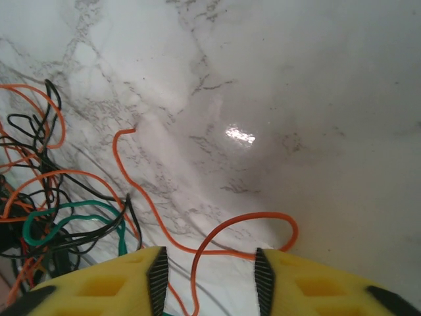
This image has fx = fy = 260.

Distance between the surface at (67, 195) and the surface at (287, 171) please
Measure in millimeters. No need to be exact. 173
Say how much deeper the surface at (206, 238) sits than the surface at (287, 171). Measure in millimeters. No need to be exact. 34
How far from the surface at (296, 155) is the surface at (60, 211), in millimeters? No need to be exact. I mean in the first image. 208
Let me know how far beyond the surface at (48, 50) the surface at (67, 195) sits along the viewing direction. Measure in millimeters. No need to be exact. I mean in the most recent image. 55
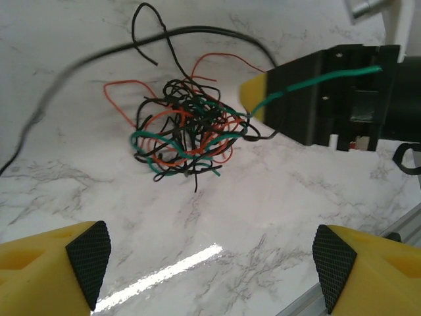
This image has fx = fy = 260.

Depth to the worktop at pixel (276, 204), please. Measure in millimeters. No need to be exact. 327
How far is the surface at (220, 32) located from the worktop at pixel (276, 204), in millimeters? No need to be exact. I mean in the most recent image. 224
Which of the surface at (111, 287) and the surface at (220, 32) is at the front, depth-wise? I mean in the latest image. surface at (111, 287)
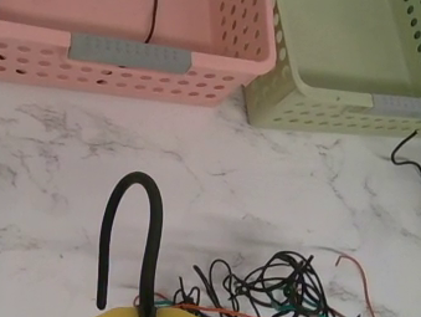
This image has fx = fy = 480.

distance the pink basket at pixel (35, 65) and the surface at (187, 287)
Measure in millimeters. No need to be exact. 192
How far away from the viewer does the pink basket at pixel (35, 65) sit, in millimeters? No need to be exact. 326
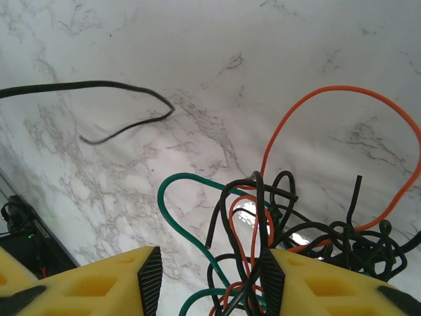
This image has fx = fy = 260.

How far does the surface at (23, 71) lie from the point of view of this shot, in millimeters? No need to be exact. 346
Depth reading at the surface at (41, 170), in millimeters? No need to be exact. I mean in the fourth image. 348
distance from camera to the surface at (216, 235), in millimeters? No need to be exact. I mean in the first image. 116
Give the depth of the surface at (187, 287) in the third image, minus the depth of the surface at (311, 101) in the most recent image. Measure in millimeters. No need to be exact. 210
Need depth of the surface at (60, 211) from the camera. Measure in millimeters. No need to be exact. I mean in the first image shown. 216
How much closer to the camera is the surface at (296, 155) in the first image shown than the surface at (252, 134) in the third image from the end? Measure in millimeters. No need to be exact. 236
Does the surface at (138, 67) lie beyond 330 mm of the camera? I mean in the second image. no
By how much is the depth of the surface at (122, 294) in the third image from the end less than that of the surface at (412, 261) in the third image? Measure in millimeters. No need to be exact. 220
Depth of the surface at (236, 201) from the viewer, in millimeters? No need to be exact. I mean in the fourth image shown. 174
